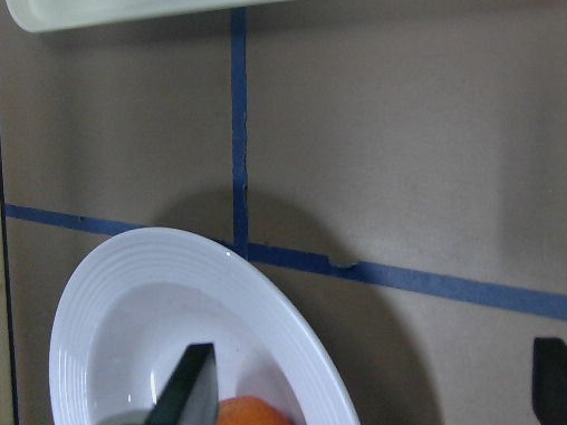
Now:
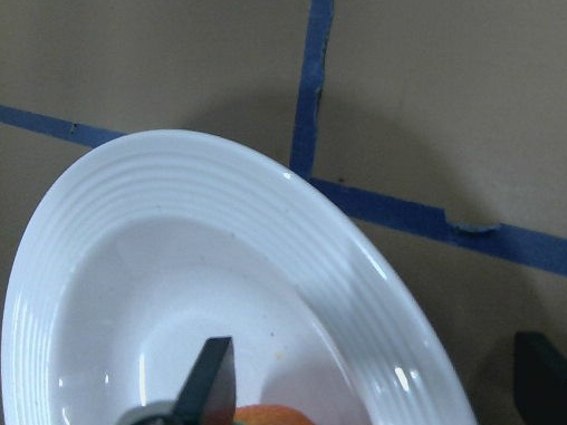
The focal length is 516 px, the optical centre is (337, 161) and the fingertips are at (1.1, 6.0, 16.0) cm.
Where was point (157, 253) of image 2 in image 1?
[154, 306]
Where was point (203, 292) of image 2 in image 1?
[188, 328]
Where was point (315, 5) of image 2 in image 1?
[235, 131]
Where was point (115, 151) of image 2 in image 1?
[117, 243]
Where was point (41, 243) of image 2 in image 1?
[73, 307]
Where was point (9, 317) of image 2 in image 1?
[54, 362]
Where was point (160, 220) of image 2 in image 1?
[152, 285]
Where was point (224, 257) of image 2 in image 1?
[198, 303]
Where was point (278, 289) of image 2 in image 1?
[235, 321]
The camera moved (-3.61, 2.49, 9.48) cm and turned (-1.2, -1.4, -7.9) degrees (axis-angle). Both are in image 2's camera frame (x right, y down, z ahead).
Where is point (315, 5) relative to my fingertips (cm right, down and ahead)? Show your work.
In image 1: (235, 131)
Lens distortion: small
Without the rotation = (235, 131) rotated by (1.2, 1.4, 7.9) degrees = (254, 107)
Shift in y = 107 - 5 = 102 px
Pixels from centre = 107 - 161 = -54 px
Depth = (focal length * move down - pixels from centre * move ahead) / shift = (516 * 2.49 - (-54) * 9.48) / 102 = (1284.84 - (-511.92)) / 102 = 1796.76 / 102 = 17.6 cm
Right of the camera = (x - centre x) * depth / focal length = (315 - 337) * 17.6 / 516 = -0.8 cm
Down from the camera = (y - centre y) * depth / focal length = (5 - 161) * 17.6 / 516 = -5.3 cm
From the fingertips = (right, down, depth) - fingertips = (-0.8, -5.3, 17.6) - (1.1, 6.0, 16.0) = (-1.9, -11.3, 1.6) cm
Between the fingers? no
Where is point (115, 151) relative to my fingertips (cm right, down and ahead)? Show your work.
In image 1: (117, 243)
Lens distortion: small
Without the rotation = (117, 243) rotated by (1.2, 1.4, 7.9) degrees = (124, 201)
Shift in y = 201 - 151 = 50 px
Pixels from centre = 201 - 161 = 40 px
Depth = (focal length * move down - pixels from centre * move ahead) / shift = (516 * 2.49 - 40 * 9.48) / 50 = (1284.84 - 379.2) / 50 = 905.64 / 50 = 18.1 cm
Right of the camera = (x - centre x) * depth / focal length = (115 - 337) * 18.1 / 516 = -7.8 cm
Down from the camera = (y - centre y) * depth / focal length = (151 - 161) * 18.1 / 516 = -0.4 cm
From the fingertips = (right, down, depth) - fingertips = (-7.8, -0.4, 18.1) - (1.1, 6.0, 16.0) = (-8.9, -6.4, 2.1) cm
Between the fingers? no
